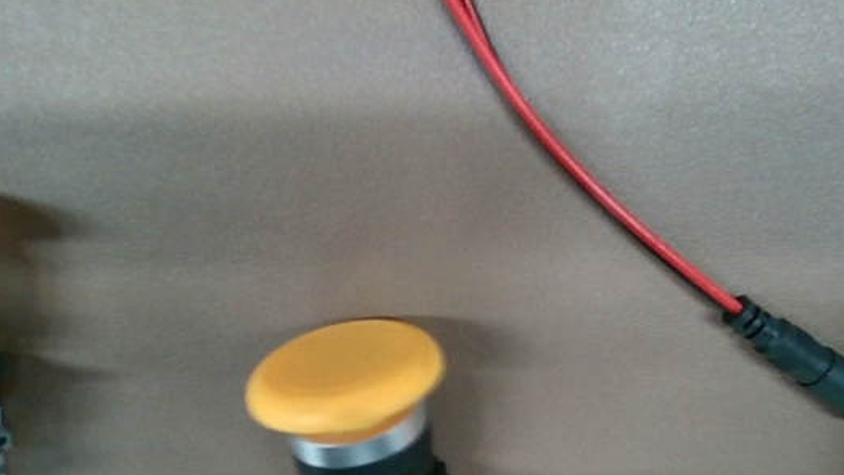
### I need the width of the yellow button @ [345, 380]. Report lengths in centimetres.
approx. 3.9 cm

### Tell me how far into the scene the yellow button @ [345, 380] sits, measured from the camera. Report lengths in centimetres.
approx. 11.9 cm

